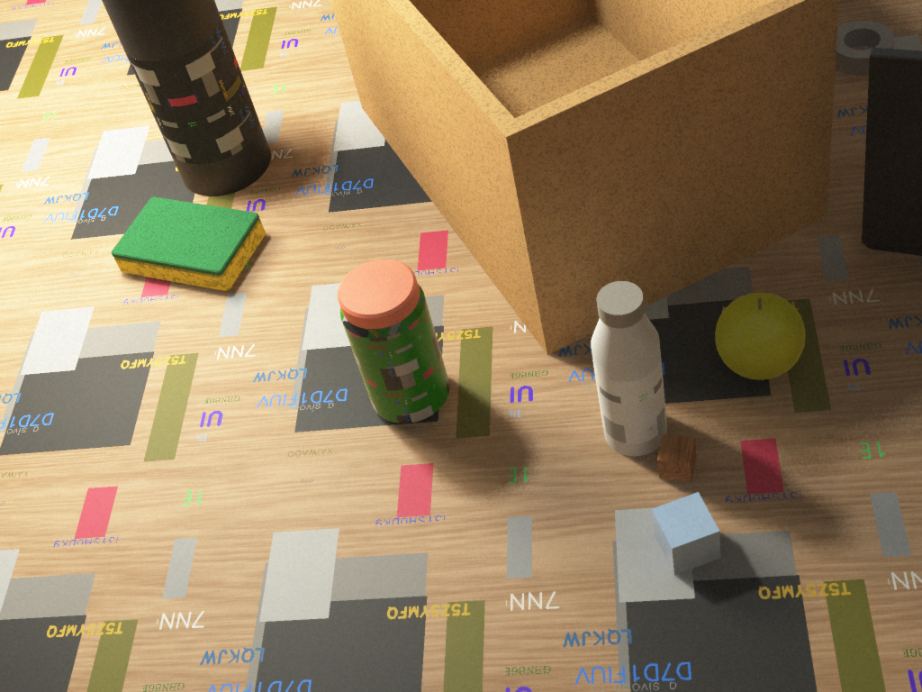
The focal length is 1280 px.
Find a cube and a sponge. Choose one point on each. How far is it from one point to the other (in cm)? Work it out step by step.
Cube: pixel (676, 458), depth ≈ 88.1 cm
Sponge: pixel (189, 243), depth ≈ 111.4 cm
Difference across the image ≈ 42.0 cm
Depth difference = 111.4 - 88.1 = 23.3 cm
Straight-line distance = √(difference across the image² + depth difference²) = √(42.0² + 23.3²) = 48.0 cm
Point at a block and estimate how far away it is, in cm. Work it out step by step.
Pixel: (686, 533)
Opposite edges: (675, 500), (698, 565)
Span in the image = √((698 - 675)² + (565 - 500)²) = 69 px
True span ≈ 4.6 cm
Distance from the camera = focal length × true span / span in the image = 1280 × 4.6 / 69 = 85.3 cm
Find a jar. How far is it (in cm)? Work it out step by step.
Pixel: (393, 341)
Opposite edges: (354, 354), (433, 328)
Span in the image = √((433 - 354)² + (354 - 328)²) = 83 px
True span ≈ 6.0 cm
Distance from the camera = focal length × true span / span in the image = 1280 × 6.0 / 83 = 92.5 cm
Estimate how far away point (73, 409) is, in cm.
104.4
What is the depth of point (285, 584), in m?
0.897
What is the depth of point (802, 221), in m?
1.027
